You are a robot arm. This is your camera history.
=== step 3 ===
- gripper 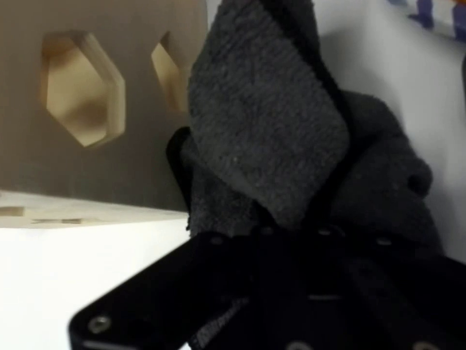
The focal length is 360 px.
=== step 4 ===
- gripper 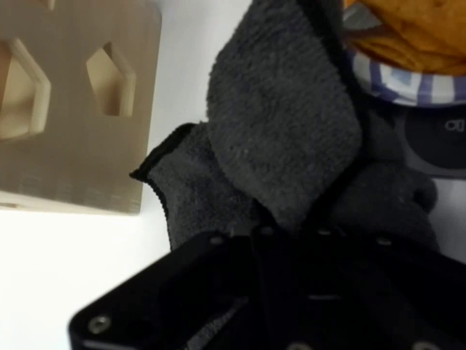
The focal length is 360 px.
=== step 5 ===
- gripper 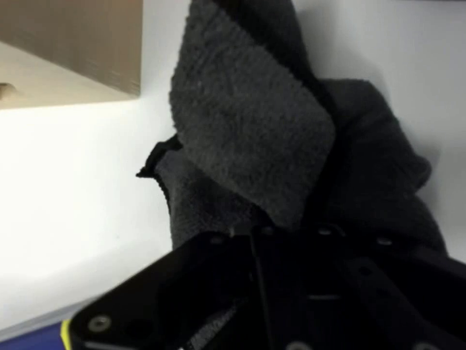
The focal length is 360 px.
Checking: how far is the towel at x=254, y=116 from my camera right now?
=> 127 millimetres.
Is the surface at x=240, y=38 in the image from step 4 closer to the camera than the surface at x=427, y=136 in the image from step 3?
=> Yes.
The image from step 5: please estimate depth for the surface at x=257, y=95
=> 126 millimetres.
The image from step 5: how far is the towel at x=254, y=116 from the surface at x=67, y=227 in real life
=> 153 millimetres.
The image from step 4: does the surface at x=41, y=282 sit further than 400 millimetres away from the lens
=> No.
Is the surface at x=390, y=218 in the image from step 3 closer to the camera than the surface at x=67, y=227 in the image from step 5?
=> Yes.
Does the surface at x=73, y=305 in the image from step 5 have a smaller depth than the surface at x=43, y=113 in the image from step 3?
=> No.
